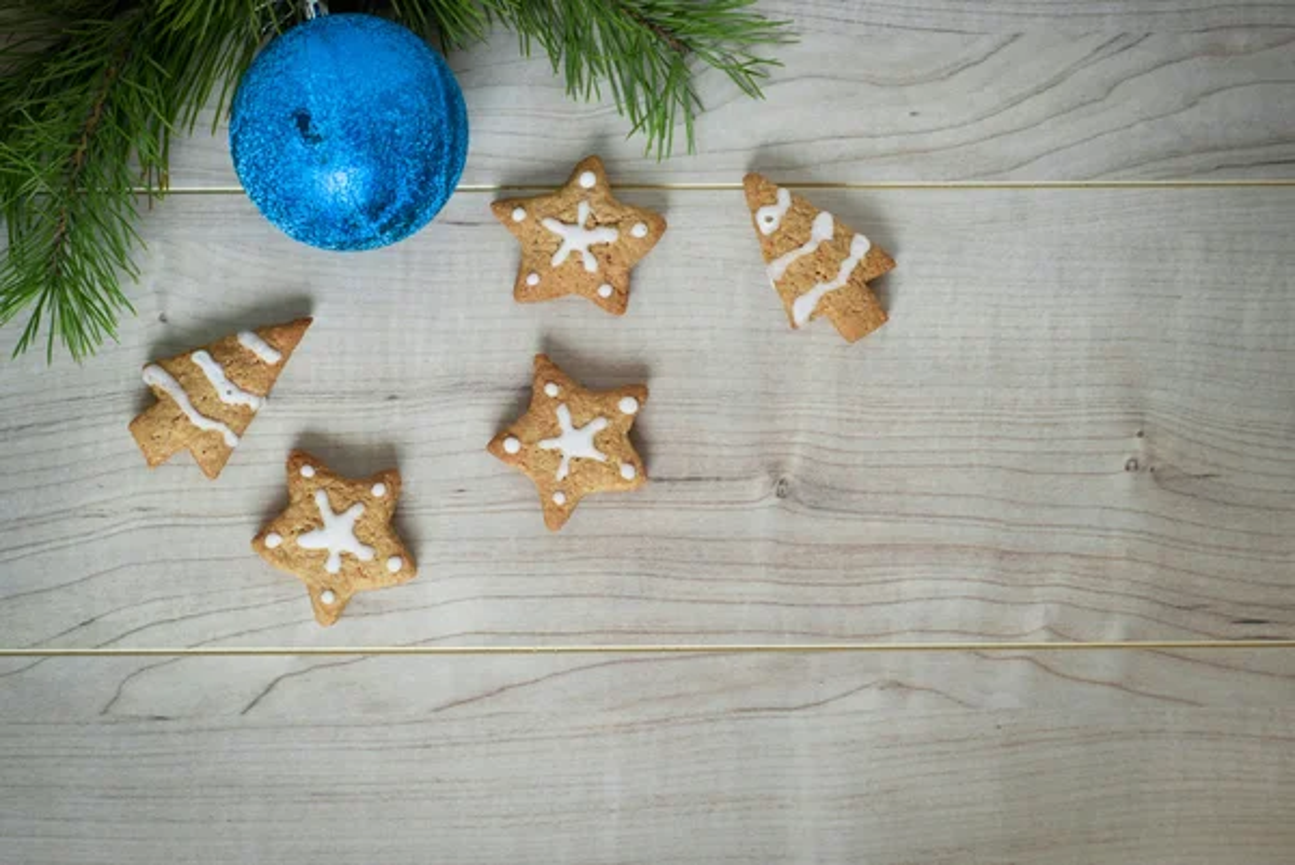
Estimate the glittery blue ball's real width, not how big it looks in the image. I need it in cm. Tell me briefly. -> It's about 6.5cm across.
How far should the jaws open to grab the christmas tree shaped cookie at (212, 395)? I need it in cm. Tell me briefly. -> I'd put it at 3.2cm.
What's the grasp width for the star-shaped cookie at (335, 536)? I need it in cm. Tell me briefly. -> 4.8cm wide.
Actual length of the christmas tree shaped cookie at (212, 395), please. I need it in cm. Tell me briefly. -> Roughly 6.6cm.
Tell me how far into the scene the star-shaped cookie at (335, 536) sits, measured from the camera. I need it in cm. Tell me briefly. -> Somewhere near 58.8cm.
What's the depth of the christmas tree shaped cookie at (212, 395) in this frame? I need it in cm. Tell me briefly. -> About 58.8cm.
